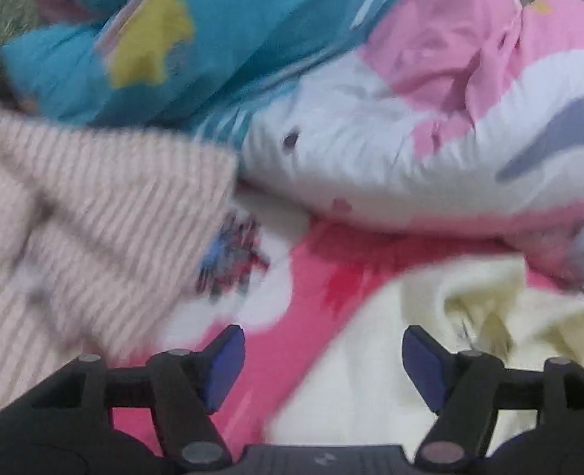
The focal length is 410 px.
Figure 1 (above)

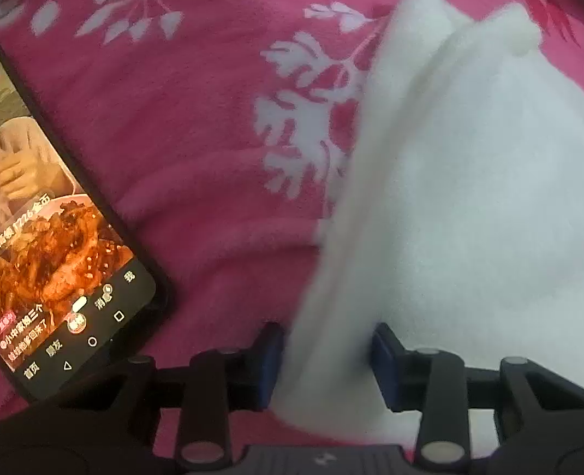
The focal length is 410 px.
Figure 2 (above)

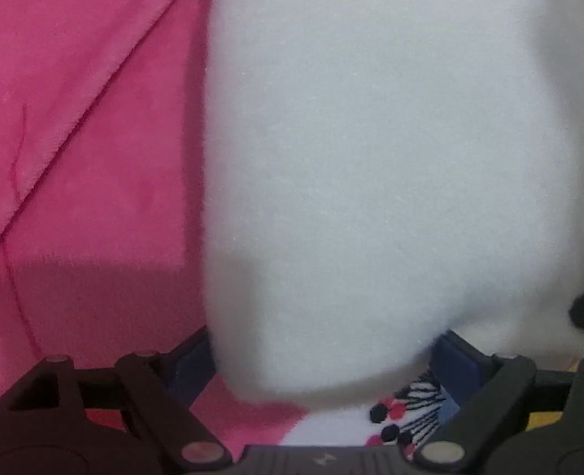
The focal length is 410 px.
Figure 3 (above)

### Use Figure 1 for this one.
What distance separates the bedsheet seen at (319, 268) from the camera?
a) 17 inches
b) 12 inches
a) 17 inches

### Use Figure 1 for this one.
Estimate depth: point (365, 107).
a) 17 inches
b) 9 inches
a) 17 inches

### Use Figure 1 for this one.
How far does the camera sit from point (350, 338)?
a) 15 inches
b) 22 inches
a) 15 inches

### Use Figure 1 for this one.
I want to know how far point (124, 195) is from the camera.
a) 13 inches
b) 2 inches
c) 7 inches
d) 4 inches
a) 13 inches

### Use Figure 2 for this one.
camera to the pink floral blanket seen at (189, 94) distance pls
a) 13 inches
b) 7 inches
b) 7 inches

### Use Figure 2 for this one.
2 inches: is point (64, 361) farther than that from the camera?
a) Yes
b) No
a) Yes

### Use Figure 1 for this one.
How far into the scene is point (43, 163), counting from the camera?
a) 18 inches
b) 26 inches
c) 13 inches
c) 13 inches

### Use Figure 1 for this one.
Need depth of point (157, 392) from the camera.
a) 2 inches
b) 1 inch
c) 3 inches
c) 3 inches

